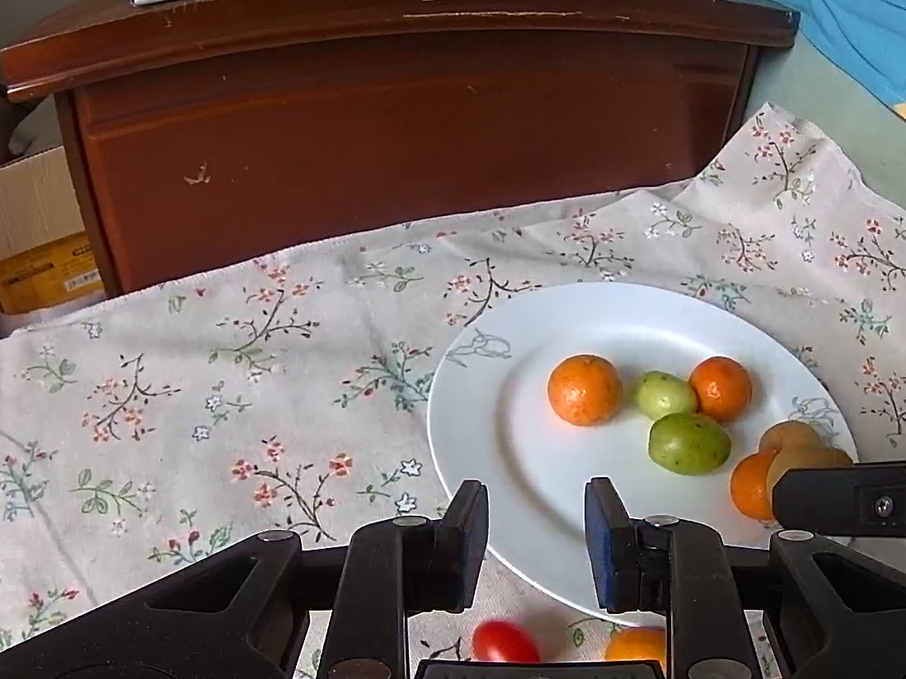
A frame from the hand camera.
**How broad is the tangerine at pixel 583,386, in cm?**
The width of the tangerine at pixel 583,386 is 3.3 centimeters.

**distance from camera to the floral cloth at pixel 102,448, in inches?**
The distance between the lens and the floral cloth at pixel 102,448 is 9.2 inches.

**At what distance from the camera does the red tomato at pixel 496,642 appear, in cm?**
The red tomato at pixel 496,642 sits 18.7 centimeters from the camera.

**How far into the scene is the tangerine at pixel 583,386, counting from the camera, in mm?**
Seen from the camera, the tangerine at pixel 583,386 lies at a depth of 265 millimeters.

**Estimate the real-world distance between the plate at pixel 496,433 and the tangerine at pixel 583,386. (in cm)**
The tangerine at pixel 583,386 lies at a distance from the plate at pixel 496,433 of about 4.3 centimeters.

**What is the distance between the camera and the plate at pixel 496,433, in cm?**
The plate at pixel 496,433 sits 26.4 centimeters from the camera.

